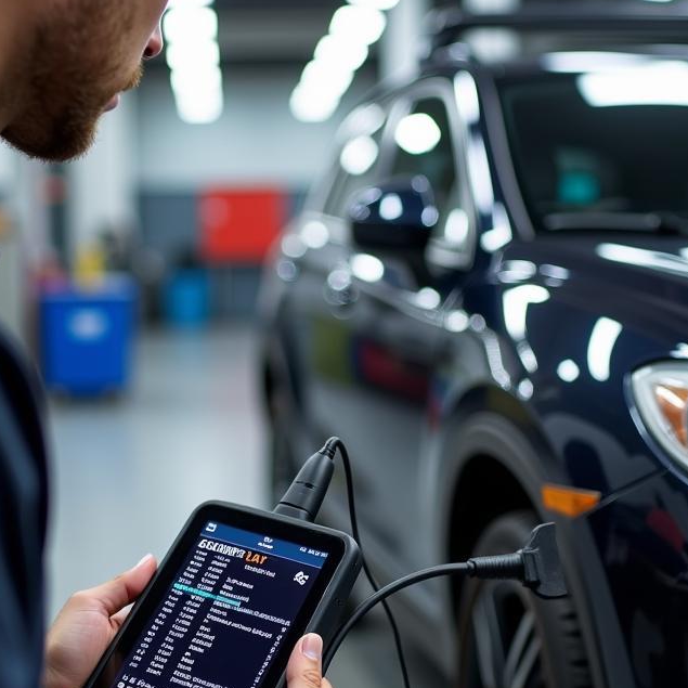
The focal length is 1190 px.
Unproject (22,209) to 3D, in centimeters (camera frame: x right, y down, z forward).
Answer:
(-310, -129, 1142)

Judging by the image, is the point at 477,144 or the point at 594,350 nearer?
the point at 594,350

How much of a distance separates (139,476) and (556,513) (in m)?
4.24

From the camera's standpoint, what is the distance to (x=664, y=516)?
144 centimetres

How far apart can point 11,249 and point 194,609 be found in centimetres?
752

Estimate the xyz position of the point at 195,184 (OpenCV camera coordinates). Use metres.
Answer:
(-2.56, -2.74, 20.59)

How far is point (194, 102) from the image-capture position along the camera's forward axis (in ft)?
66.4

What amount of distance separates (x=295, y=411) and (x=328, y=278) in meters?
0.61

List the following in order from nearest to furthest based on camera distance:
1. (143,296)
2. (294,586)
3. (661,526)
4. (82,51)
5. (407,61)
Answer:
(82,51) → (294,586) → (661,526) → (407,61) → (143,296)

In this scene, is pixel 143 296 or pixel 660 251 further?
pixel 143 296

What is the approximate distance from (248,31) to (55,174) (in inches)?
182

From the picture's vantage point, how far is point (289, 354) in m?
3.70

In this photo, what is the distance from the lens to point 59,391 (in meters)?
9.00

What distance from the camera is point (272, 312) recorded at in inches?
158

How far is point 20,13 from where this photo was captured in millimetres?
778

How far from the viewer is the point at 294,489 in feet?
3.89

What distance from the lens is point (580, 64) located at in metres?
2.64

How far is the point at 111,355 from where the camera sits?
873 centimetres

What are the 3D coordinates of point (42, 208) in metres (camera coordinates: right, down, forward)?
(-3.57, -1.60, 14.06)

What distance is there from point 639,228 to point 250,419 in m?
5.50

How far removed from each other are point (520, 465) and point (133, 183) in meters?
19.3

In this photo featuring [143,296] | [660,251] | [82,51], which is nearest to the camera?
[82,51]
